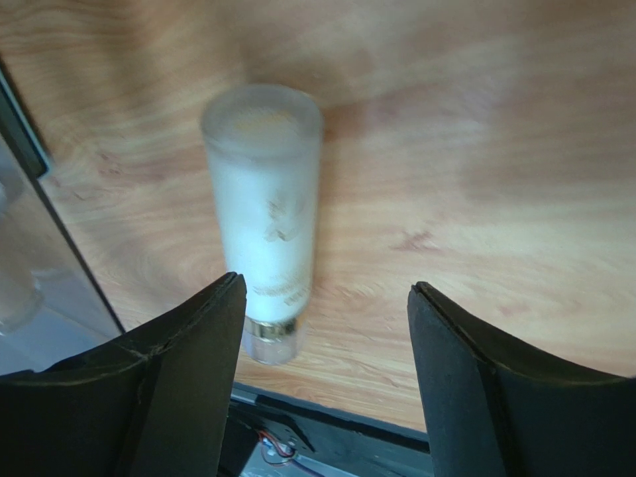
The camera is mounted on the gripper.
- Is the worktop at (x=525, y=199) or is the surface at (x=517, y=26) the farther one from the camera?
- Probably the worktop at (x=525, y=199).
- Is the bottle at (x=266, y=214) or is the surface at (x=386, y=21) the farther one from the camera?
- Probably the bottle at (x=266, y=214).
- Is the surface at (x=602, y=152) or is the surface at (x=309, y=182) the farther one from the camera?
- Probably the surface at (x=309, y=182).
- Is the surface at (x=159, y=91) or is the surface at (x=354, y=294) the farther one from the camera?
- Probably the surface at (x=354, y=294).
- Report the depth value at the surface at (x=425, y=180).
- The camera is 0.166 meters from the surface at (x=425, y=180).
- Please estimate how far the worktop at (x=525, y=199) lies from the surface at (x=517, y=26).
- Just about 0.061 meters.
